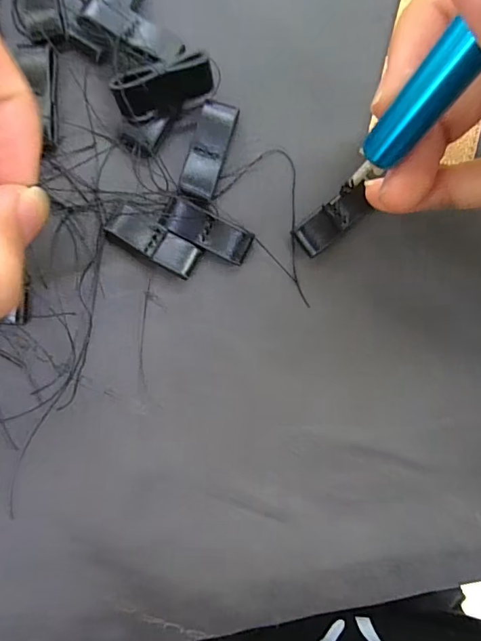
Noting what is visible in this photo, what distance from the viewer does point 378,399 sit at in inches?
5.56

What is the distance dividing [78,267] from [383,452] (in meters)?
0.113

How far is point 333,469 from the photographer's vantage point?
0.469 feet

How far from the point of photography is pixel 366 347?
140 millimetres

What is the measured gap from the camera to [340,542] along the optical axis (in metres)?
0.141

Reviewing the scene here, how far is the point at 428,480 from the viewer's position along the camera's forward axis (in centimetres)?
14.0

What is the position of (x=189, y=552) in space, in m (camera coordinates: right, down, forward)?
(-0.017, 0.075, 0.140)

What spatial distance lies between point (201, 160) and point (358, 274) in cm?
6.0

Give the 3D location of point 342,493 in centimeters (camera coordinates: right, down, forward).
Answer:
(3.4, 5.7, 14.2)

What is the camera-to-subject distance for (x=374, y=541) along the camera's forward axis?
0.140m

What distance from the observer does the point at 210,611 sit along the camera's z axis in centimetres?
14.3

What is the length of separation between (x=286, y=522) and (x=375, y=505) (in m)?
0.030

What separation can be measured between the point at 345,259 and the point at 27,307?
10.0 cm

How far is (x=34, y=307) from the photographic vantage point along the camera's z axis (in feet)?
0.440

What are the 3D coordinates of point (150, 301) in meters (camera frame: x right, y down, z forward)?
(-0.029, -0.006, 0.138)

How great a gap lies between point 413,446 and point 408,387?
1.9 cm

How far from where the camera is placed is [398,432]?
5.53 inches

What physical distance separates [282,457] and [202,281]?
0.064m
